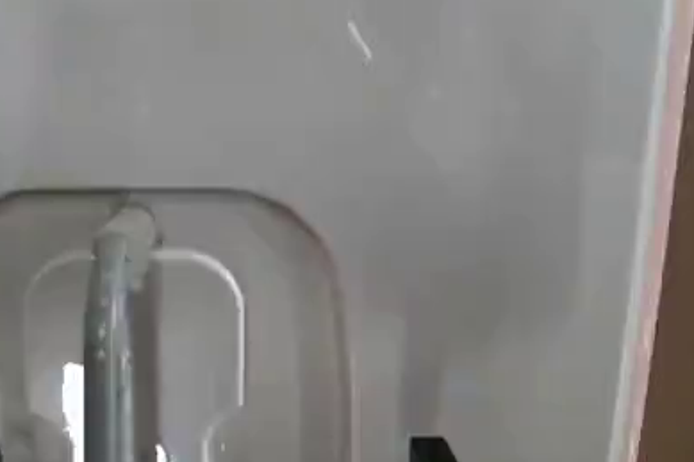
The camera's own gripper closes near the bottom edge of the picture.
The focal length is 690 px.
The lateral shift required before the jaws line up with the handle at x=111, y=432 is 0.9in left.
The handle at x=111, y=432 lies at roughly 6.2in from the camera.
